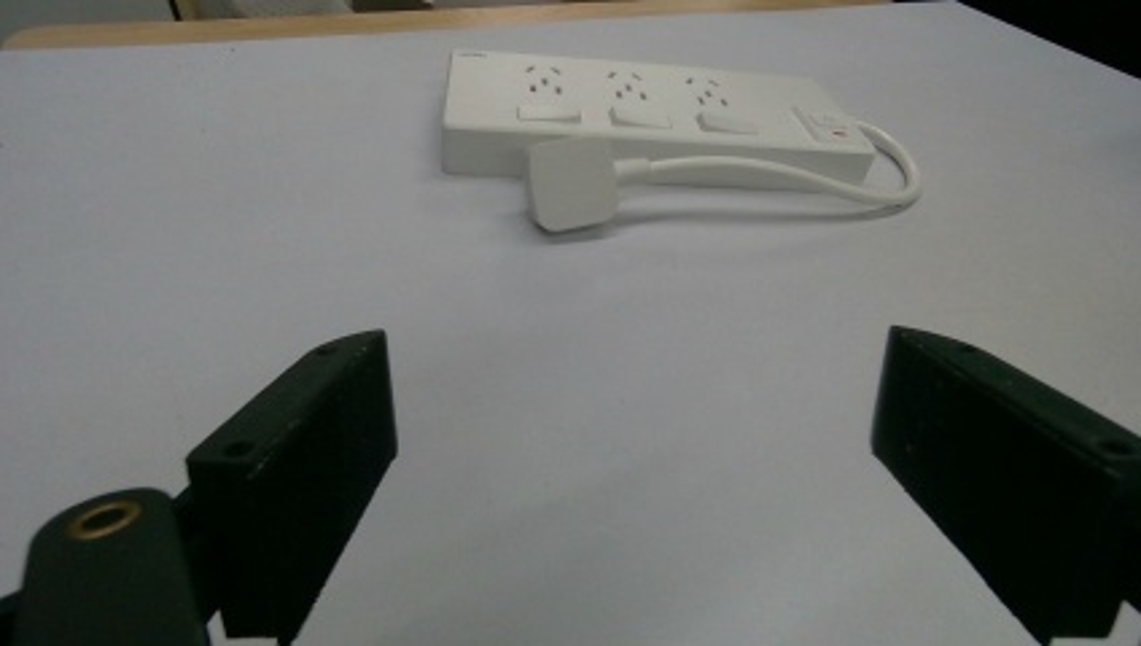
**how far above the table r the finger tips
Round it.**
7 centimetres.

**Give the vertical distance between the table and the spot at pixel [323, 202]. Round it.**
0 centimetres.

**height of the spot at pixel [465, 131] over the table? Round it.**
2 centimetres.

